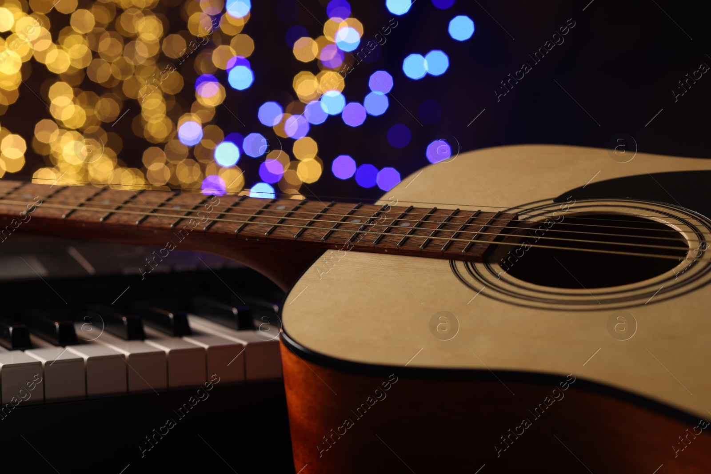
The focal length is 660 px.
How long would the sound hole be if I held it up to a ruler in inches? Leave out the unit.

4.7

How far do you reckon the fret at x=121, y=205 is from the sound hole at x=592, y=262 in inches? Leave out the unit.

13.1

